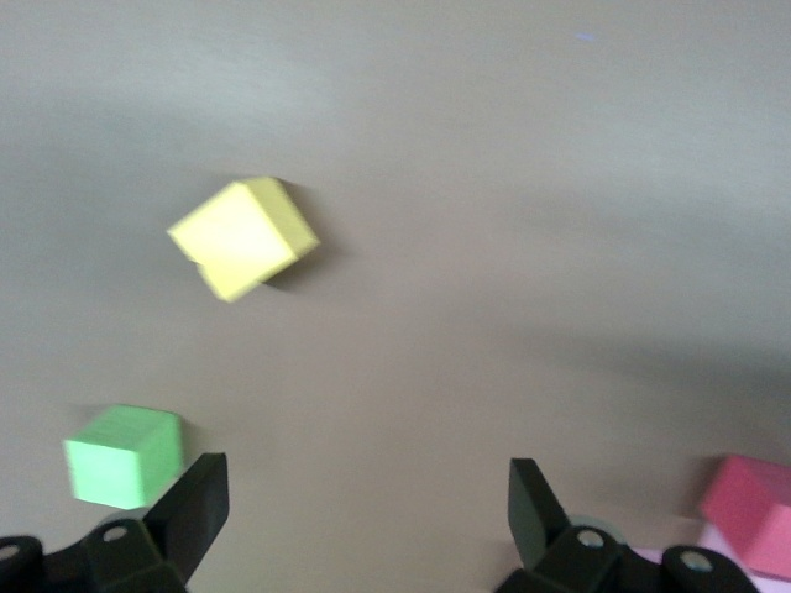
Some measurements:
Operator: Sweeping the yellow foam cube at (249, 234) farther from the green cube at (125, 456): fingers go on which side of the yellow foam cube at (249, 234), left or right, in the camera view?
Robot: left
Operator: Nudging the pink block at (748, 499) sideways with fingers on its right side in the camera's view: toward the gripper or away from the gripper?
Robot: toward the gripper
Operator: If rows were numbered upward starting from the bottom edge, which of the yellow foam cube at (249, 234) or the pink block at (748, 499) would be in a higher-numbered row?
Robot: the yellow foam cube
Operator: After rotating the photo 90 degrees counterclockwise, is the yellow foam cube at (249, 234) lower or higher than the pink block at (748, 499)?
Robot: lower
